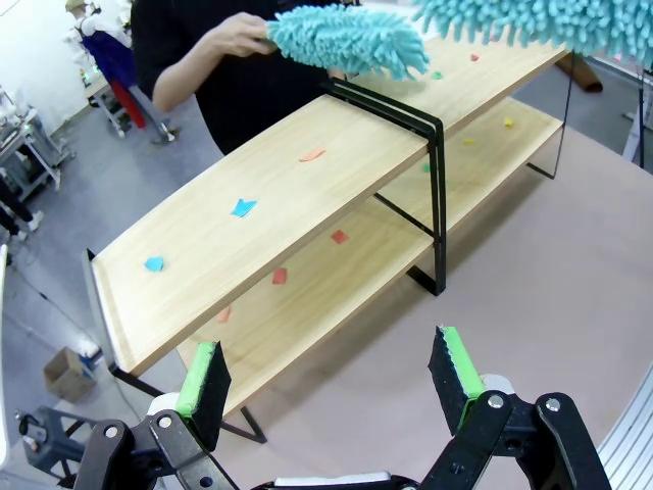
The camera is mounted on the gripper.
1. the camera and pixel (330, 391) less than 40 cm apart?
no
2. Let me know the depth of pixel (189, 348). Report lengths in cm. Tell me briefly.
Roughly 51 cm from the viewpoint.
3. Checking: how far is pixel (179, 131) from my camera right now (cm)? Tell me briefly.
Maybe 322 cm.
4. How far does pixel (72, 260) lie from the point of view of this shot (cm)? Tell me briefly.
Somewhere near 247 cm.
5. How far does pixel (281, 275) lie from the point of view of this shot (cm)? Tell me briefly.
About 55 cm from the camera.
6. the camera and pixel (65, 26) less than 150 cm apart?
no
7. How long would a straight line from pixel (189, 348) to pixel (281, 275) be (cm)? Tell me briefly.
About 18 cm, straight-line.
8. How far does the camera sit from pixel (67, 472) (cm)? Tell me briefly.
Pixel (67, 472) sits about 123 cm away.
